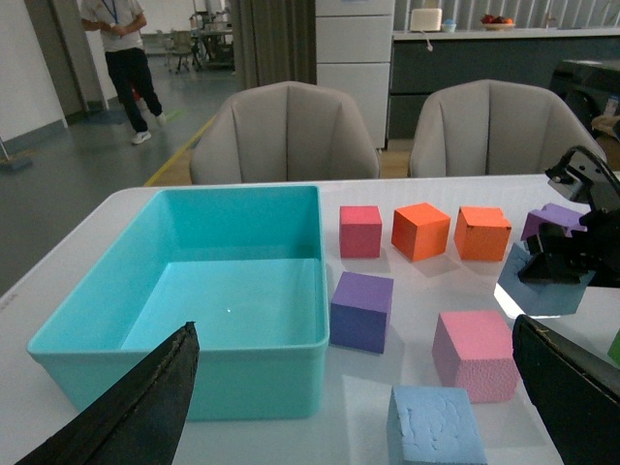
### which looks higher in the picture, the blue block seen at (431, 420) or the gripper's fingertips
the gripper's fingertips

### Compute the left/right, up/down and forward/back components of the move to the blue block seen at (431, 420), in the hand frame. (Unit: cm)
8.0 centimeters right, then 18.5 centimeters down, then 9.7 centimeters forward

